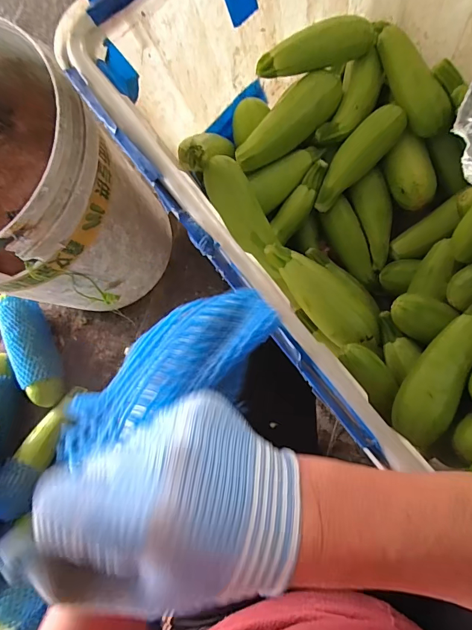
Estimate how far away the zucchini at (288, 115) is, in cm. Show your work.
Edges: (240, 166), (338, 76)
Actual size ≈ 21.0 cm
Size in pixels = √((338 − 240)² + (166 − 76)²) = 133 px
Focal length ≈ 390 px
Distance from the camera = focal length × actual size ÷ size in pixels = 390 × 21.0 ÷ 133 = 61.6 cm
